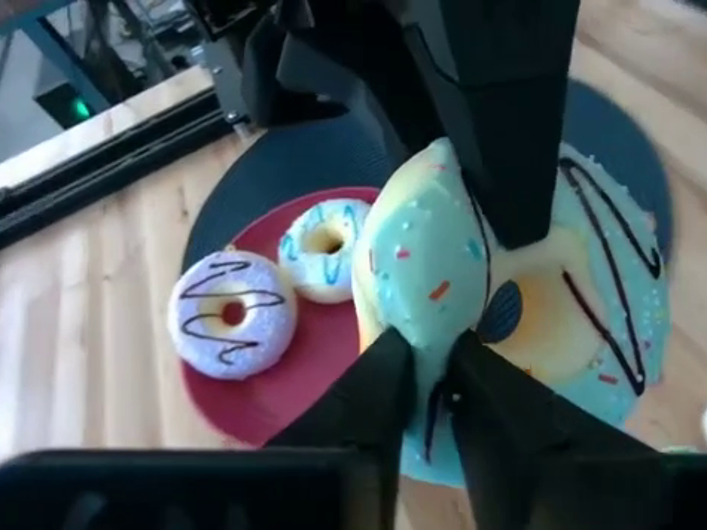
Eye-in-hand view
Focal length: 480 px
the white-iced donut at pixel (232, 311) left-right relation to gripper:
Left
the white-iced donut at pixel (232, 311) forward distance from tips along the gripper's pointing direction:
19cm
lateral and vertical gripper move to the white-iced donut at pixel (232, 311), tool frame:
Left by 11cm / down by 7cm
